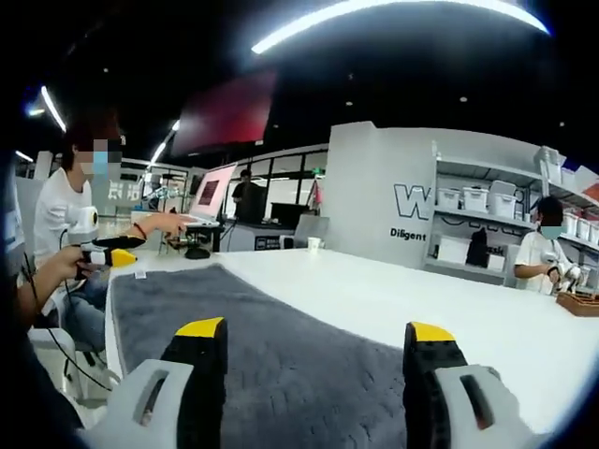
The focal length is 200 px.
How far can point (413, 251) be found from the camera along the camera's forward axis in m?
2.327

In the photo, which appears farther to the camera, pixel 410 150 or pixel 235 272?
pixel 410 150

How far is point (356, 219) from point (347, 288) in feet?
7.533

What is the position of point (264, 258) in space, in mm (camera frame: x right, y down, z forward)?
(-175, 103, 778)

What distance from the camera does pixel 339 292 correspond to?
524 mm

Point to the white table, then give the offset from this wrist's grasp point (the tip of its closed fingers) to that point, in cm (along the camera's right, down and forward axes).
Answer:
(449, 318), offset (35.0, 16.3, 24.7)

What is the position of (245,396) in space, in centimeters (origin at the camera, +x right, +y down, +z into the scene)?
(-6.5, 17.1, 14.7)

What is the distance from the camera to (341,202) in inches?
113.63

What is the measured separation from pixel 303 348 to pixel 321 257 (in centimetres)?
73.6

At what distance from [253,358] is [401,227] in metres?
2.577

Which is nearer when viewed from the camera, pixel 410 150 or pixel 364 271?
pixel 364 271

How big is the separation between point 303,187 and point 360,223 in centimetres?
197.0

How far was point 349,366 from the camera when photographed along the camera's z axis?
224mm

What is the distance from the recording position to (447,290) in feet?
2.021

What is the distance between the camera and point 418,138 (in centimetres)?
227.0

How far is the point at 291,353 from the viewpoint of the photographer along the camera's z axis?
0.242 meters

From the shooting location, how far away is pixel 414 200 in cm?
233.0
